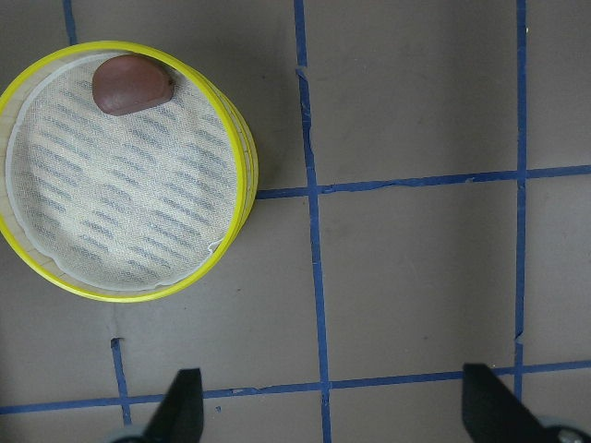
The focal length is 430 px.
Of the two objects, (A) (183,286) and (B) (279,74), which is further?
(B) (279,74)

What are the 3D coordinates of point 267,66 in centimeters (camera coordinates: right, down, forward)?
(-3.2, -16.5, 45.8)

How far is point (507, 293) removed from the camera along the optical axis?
1.640 feet

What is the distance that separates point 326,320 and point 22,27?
460 mm

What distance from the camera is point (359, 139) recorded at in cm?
47.1

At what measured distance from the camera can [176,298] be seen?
49.9 centimetres

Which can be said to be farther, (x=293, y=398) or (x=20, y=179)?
(x=293, y=398)

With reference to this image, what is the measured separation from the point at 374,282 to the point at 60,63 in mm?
378

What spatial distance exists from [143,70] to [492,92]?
35.6 cm

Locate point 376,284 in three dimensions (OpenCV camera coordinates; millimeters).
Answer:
(91, 73, 497)

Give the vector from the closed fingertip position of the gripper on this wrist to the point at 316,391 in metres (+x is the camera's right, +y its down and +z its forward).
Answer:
(0.011, 0.148, 0.357)

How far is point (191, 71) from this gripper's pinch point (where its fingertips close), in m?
0.279

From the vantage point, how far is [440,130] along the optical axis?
0.470 meters

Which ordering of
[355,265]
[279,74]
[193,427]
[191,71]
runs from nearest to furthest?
1. [193,427]
2. [191,71]
3. [279,74]
4. [355,265]

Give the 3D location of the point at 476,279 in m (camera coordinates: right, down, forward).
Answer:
(0.208, 0.067, 0.497)

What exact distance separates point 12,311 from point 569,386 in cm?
67.0

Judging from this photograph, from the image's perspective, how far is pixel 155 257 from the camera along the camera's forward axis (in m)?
0.400

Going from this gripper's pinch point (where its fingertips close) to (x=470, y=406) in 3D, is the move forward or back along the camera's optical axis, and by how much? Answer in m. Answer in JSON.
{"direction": "back", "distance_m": 0.021}

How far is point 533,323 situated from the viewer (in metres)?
0.506

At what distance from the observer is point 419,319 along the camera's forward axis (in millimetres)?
504

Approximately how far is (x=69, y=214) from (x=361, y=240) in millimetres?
299

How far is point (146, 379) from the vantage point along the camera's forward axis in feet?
1.687

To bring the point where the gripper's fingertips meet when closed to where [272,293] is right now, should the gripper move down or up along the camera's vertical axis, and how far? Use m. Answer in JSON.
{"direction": "down", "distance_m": 0.026}

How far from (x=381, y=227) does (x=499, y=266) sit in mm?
144

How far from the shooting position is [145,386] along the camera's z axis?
0.516 metres

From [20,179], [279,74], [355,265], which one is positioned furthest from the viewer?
[355,265]
